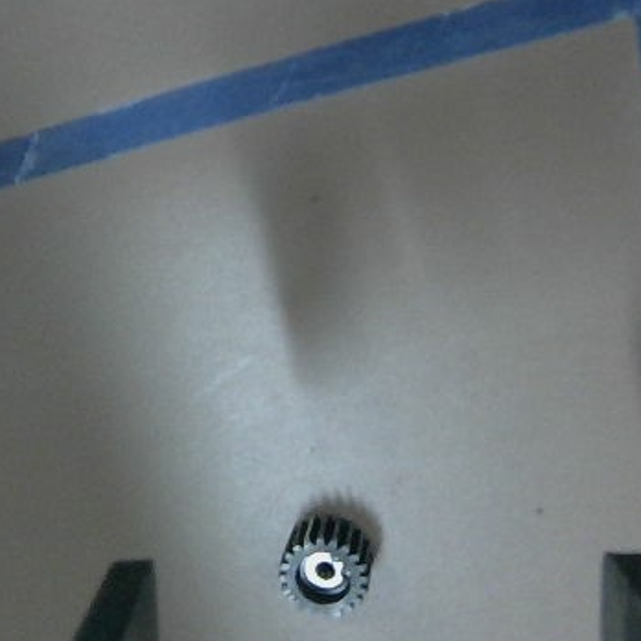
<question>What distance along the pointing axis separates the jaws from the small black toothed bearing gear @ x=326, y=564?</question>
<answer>Roughly 44 millimeters ahead of the tips.</answer>
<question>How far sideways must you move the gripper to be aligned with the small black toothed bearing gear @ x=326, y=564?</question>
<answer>Best guess: 8 millimeters left.</answer>
